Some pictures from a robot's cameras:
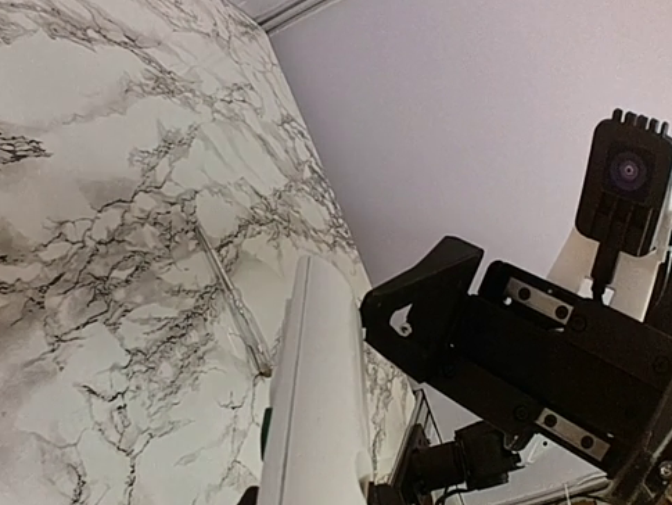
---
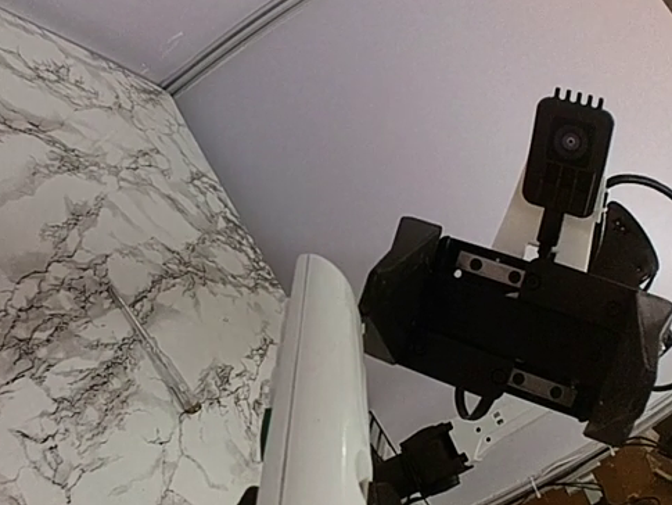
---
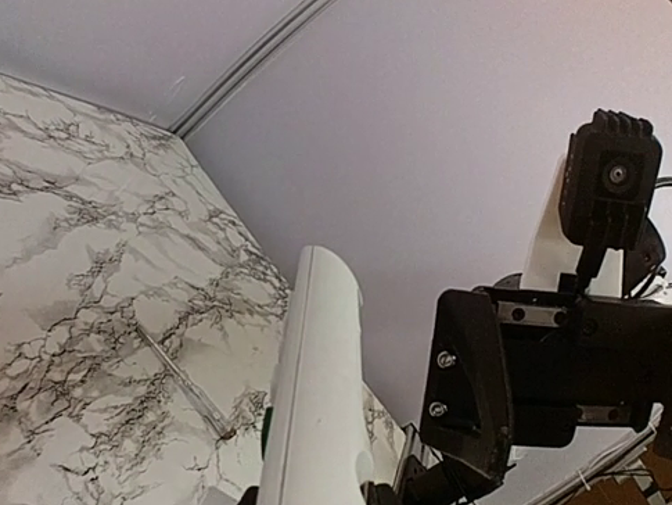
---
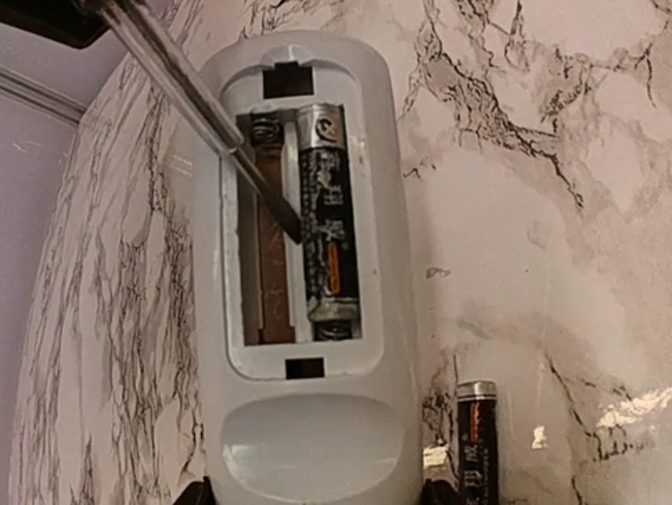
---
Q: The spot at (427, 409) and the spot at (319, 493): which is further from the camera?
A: the spot at (427, 409)
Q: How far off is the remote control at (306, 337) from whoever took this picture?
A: 3.3 inches
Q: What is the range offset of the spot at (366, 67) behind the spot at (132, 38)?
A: 1.0 inches
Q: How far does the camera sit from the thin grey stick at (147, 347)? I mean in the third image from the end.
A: 14.7 inches
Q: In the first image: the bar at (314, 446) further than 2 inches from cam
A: yes
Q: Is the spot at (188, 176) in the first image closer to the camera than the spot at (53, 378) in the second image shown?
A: no
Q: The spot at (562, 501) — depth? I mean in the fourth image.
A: 3.5 inches
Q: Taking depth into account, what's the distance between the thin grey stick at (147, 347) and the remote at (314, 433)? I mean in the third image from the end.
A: 13.3 inches
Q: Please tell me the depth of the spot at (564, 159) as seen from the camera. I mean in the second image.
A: 7.3 inches
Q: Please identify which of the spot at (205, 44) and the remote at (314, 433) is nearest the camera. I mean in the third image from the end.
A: the remote at (314, 433)
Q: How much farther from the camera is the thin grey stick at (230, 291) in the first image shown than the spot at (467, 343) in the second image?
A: 6.1 inches
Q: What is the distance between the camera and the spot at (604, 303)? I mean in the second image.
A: 7.2 inches
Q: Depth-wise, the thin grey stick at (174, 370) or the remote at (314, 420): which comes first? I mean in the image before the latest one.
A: the remote
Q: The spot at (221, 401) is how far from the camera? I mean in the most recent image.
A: 3.2 inches
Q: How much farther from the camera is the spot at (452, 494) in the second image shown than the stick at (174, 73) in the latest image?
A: 28.5 inches
